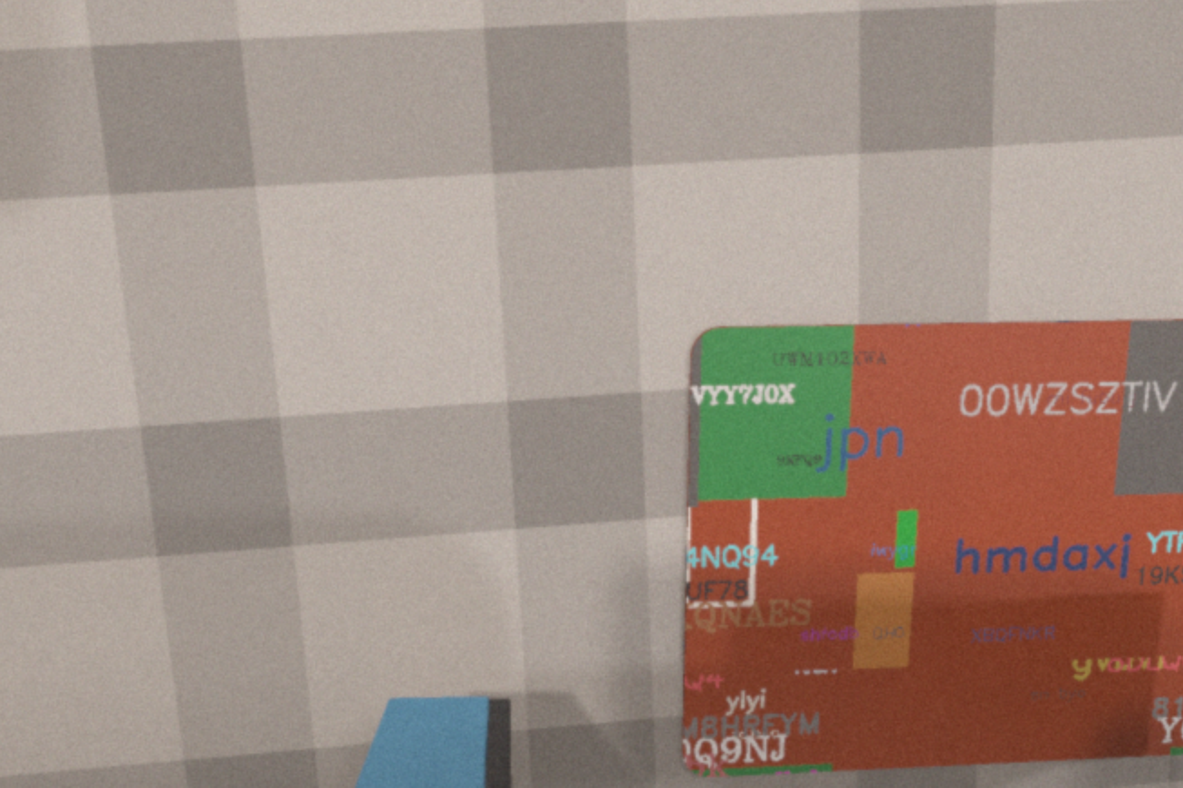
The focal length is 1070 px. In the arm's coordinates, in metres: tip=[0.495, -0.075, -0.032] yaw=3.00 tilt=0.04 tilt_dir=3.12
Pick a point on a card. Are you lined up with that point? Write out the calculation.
Card: pixel (1000, 542)
Where the gripper would land: (831, 681)
Offset right in the picture ≈ 0.019 m
Offset up in the picture ≈ 0.017 m
Picture right, in the arm's axes = (cos(yaw), sin(yaw)) = (cos(3.00), sin(3.00)) = (-0.990, 0.141)
Picture up, in the arm's axes = (-sin(yaw), cos(yaw)) = (-0.141, -0.990)
Move = offset right × picture right + offset up × picture up = 0.019 × (-0.990, 0.141) + 0.017 × (-0.141, -0.990) = (-0.021, -0.014) m
Target = tip + move = (0.495, -0.075) + (-0.021, -0.014) = (0.474, -0.089) m
Length of the move = √((-0.021)² + (-0.014)²) = 0.025 m
Lined up (within 0.02 m)? 0.025 ≥ 0.02, so no
